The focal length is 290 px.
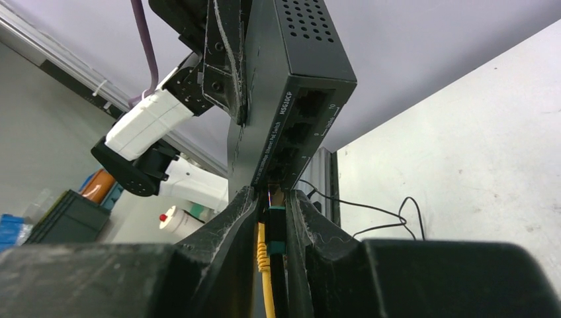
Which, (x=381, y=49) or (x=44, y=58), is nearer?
(x=381, y=49)

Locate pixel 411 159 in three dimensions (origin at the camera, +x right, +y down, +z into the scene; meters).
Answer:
(0.262, 0.003, 0.564)

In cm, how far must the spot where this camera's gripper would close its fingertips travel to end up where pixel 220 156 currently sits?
73.8

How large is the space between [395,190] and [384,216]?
5.6cm

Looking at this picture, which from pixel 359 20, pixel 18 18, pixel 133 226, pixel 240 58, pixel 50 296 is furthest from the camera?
pixel 133 226

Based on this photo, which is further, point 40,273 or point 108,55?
point 108,55

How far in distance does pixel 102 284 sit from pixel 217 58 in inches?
8.39

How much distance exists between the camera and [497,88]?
0.51m

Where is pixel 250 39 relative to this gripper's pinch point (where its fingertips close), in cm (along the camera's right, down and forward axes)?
(-1.3, -8.8, 1.9)

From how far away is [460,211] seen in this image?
43.4 cm

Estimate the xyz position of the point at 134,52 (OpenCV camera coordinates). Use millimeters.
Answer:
(-336, -249, 666)

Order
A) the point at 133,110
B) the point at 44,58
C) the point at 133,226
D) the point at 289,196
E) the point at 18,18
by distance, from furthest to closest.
the point at 133,226 > the point at 44,58 > the point at 18,18 > the point at 133,110 > the point at 289,196

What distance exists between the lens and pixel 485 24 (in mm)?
556

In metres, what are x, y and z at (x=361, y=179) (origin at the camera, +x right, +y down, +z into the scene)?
(0.184, 0.046, 0.635)

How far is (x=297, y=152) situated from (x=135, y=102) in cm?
39.5

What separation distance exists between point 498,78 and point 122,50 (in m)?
0.79

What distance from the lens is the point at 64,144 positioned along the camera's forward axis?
2.45 metres

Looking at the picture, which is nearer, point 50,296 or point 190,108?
point 50,296

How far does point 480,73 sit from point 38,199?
2.65m

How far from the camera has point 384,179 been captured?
587 millimetres

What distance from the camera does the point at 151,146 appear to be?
50.1 cm

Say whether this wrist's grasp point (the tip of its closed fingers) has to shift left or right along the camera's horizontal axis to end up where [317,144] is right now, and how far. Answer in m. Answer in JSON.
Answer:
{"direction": "right", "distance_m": 0.020}

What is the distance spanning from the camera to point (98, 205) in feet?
7.29

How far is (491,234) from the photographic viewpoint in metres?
0.39

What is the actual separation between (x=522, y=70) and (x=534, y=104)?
0.09m

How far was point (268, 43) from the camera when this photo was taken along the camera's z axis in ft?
0.41

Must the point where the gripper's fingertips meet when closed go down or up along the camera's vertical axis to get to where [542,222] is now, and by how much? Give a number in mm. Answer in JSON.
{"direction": "down", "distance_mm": 61}
